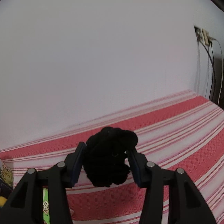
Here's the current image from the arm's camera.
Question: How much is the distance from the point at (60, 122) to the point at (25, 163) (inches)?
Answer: 6.1 inches.

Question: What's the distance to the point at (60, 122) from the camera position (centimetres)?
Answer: 27.0 centimetres.

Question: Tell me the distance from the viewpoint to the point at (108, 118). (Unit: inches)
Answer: 9.6 inches.

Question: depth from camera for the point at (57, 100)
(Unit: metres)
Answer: 0.243 metres.

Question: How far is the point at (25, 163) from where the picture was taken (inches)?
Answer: 6.0 inches.

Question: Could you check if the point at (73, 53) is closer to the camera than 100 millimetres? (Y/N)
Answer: N.

